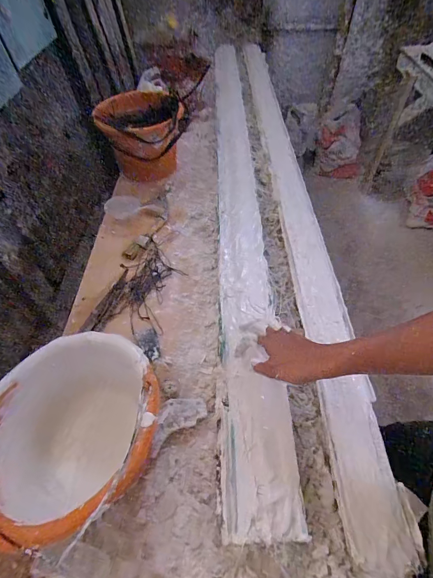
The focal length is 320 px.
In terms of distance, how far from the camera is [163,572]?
17.93 inches

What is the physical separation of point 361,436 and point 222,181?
75.8 cm

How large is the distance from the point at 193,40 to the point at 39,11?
85.8cm

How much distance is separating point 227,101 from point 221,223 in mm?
953

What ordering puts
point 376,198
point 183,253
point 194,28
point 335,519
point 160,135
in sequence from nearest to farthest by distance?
point 335,519 < point 183,253 < point 160,135 < point 194,28 < point 376,198

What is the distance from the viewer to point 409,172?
7.937 ft

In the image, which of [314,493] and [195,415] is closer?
[314,493]

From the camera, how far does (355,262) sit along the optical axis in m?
2.168

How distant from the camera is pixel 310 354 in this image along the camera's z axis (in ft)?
1.465

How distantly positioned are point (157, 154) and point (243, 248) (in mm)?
495

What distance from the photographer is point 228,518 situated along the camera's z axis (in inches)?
17.48

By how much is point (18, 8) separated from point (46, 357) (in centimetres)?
161.9

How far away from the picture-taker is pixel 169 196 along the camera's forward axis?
1.037 m

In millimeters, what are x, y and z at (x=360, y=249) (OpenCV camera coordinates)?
(1015, -279, 2269)

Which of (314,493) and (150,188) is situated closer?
(314,493)

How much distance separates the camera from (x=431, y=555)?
45.2cm

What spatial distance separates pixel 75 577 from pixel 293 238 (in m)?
0.758

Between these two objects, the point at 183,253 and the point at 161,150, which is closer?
the point at 183,253

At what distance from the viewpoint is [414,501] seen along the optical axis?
0.688m

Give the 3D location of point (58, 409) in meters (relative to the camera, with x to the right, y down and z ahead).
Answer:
(-0.248, 0.190, 0.508)

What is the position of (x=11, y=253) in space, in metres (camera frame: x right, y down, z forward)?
(-0.779, -0.136, 1.226)

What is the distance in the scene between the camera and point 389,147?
7.950 ft

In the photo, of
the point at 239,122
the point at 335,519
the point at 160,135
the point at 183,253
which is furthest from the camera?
the point at 239,122
